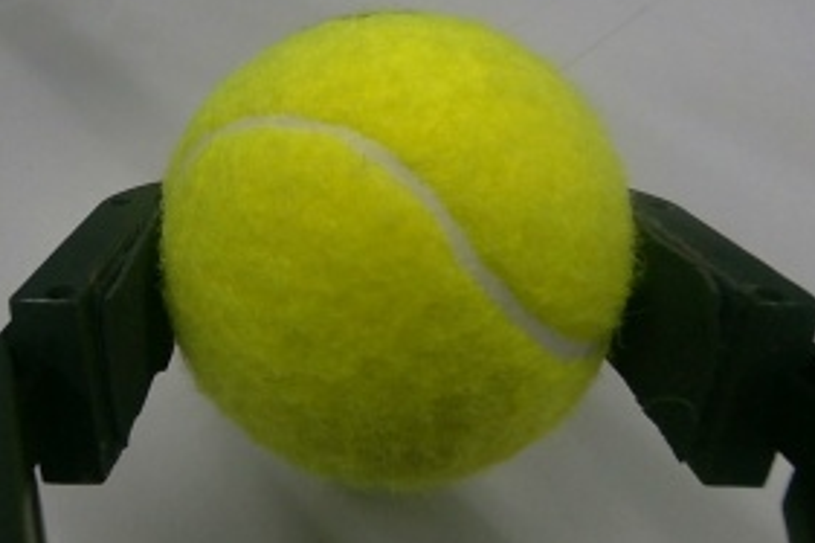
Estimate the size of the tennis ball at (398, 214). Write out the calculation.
True span ≈ 5.7 cm
Edge pixels: (398, 13), (398, 489)
Span in pixels = 489 - 13 = 476 px
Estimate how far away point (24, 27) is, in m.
0.252
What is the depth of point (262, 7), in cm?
26.3
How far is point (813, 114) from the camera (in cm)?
21.0
